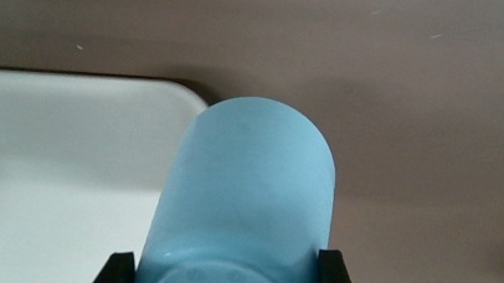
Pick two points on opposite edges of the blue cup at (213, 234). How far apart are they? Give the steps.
True size ~ 5.1 cm
Opposite edges: (151, 225), (318, 251)
Size in the image = sqrt((318 - 151)**2 + (251 - 225)**2) = 169 px
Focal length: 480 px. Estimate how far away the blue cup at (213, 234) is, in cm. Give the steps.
Distance from the camera = focal length * true size / size in the image = 480 * 5.1 / 169 = 14.5 cm
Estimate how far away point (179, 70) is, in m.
0.271
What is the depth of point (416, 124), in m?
0.292
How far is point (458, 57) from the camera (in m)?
0.280
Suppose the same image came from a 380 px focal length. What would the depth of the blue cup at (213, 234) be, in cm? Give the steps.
Distance from the camera = focal length * true size / size in the image = 380 * 5.1 / 169 = 11.5 cm
